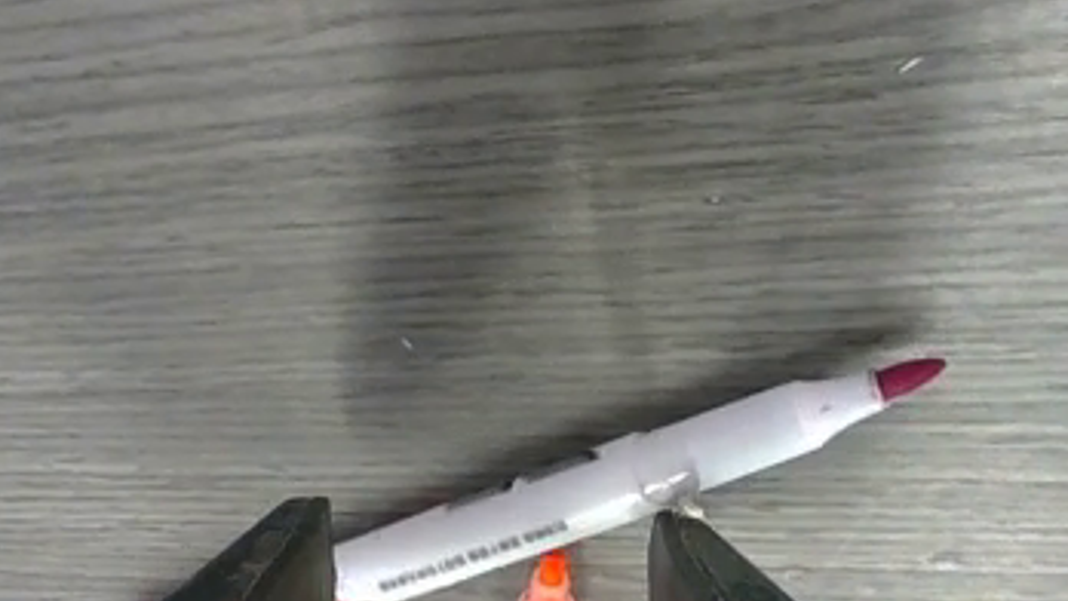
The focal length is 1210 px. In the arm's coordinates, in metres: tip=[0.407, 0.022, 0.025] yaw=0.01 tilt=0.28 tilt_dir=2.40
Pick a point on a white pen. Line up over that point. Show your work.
White pen: at (649, 473)
Going straight down, the gripper lands at: (494, 503)
Gap right in the image: about 0.019 m
Gap up in the image: about 0.009 m
Image right, in the arm's axes = (cos(yaw), sin(yaw)) = (cos(0.01), sin(0.01)) = (1.000, 0.010)
Image up, in the arm's axes = (-sin(yaw), cos(yaw)) = (-0.010, 1.000)
Move = gap right * image right + gap up * image up = 0.019 * (1.000, 0.010) + 0.009 * (-0.010, 1.000) = (0.019, 0.009) m
Target = tip + move = (0.407, 0.022) + (0.019, 0.009) = (0.426, 0.031) m
Distance to move = sqrt(0.019^2 + 0.009^2) = 0.021 m
Lined up before the move (within 0.02 m)? 0.021 >= 0.02, so no
